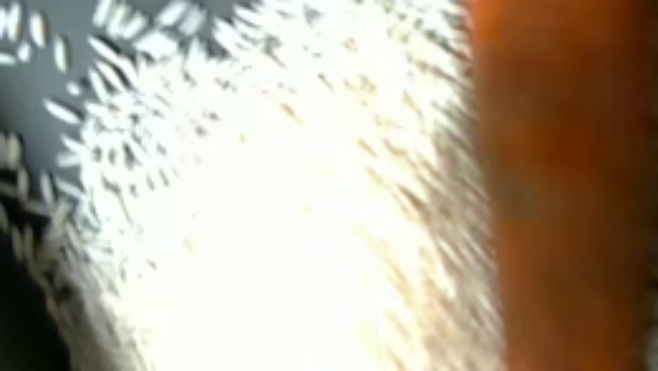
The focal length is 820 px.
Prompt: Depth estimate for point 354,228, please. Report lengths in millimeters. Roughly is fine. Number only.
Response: 157

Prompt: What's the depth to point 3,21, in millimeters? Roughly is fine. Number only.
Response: 157

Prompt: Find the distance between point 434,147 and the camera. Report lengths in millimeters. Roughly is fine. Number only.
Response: 148

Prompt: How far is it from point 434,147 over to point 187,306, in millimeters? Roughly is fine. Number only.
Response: 61

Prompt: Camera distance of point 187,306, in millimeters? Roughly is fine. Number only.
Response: 169

